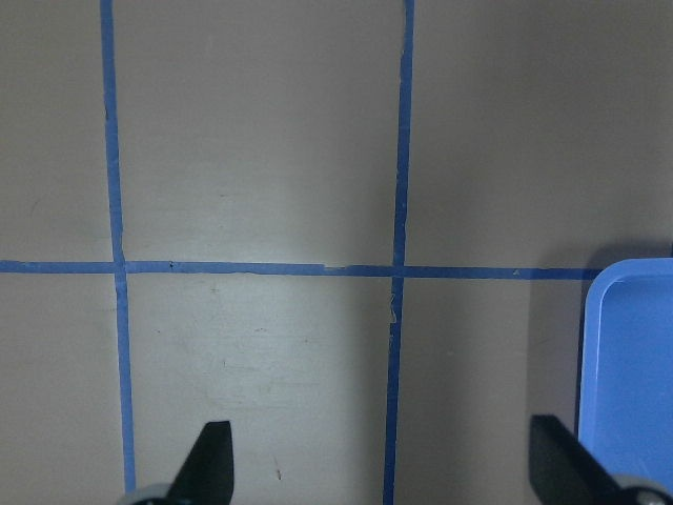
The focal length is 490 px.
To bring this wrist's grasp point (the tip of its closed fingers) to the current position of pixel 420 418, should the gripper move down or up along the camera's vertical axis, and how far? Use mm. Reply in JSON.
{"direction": "down", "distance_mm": 91}

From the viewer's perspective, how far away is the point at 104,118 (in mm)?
402

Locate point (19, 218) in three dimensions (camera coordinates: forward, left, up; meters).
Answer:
(0.414, 0.272, 0.031)

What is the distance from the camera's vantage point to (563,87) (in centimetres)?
39.9

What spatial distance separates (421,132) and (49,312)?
0.36m

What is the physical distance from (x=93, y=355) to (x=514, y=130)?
0.41 metres

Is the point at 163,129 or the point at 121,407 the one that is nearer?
the point at 163,129

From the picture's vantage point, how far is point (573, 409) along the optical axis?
1.450 ft

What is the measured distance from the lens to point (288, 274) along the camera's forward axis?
1.385 feet

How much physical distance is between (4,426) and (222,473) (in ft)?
1.39

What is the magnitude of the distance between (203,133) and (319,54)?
0.11m

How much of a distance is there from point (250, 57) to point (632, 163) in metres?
0.33

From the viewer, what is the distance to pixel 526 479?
0.45m

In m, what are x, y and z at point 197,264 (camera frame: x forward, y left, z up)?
(0.421, 0.123, -0.009)

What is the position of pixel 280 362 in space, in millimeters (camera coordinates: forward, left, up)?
(434, 53, -96)

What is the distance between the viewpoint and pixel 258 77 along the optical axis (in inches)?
15.63

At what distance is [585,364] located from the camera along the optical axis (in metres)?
0.40

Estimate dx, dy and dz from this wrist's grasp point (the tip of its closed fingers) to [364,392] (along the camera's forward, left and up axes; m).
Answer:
(0.279, -0.010, -0.067)

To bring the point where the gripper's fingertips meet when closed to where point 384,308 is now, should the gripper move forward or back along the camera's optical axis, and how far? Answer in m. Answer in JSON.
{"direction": "forward", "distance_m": 0.267}

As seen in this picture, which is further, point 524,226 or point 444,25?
point 524,226

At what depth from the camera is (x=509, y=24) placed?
391 millimetres

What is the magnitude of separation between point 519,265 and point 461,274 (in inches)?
2.01

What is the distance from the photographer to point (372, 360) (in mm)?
435

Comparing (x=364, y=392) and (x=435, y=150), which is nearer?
(x=435, y=150)

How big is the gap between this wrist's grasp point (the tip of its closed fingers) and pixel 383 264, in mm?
267
